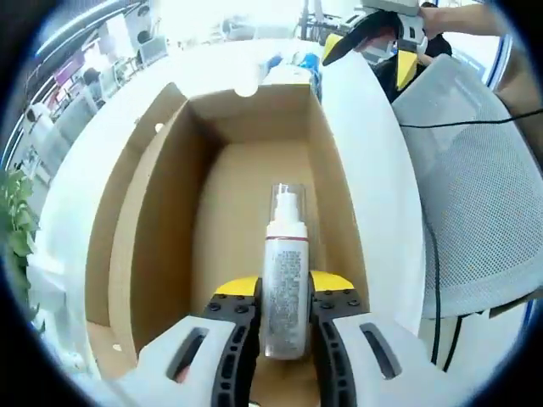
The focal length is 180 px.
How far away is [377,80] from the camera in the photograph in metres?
0.393

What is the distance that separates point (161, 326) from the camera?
0.320ft

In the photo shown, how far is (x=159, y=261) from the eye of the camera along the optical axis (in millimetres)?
122

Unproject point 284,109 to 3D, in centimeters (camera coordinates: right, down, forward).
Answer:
(0.7, -10.8, 20.5)

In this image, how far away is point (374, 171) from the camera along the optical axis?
0.755 ft

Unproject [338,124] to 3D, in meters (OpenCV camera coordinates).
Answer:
(0.102, -0.124, 0.278)

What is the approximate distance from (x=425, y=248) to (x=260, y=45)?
85.0cm

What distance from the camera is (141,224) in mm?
110

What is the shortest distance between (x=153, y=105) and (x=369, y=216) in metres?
0.321

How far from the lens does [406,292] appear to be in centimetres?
15.0

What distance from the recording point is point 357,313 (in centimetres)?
6.2

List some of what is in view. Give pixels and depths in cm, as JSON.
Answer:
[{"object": "box", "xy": [153, 246], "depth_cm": 11.9}, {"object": "bottle", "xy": [285, 280], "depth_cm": 9.5}]

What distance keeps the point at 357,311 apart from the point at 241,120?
0.230 meters

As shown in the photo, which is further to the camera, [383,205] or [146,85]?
[146,85]

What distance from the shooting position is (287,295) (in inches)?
3.51

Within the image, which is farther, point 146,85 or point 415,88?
point 146,85

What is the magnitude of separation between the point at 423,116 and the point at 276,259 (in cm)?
36.5

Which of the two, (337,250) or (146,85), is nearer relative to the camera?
(337,250)
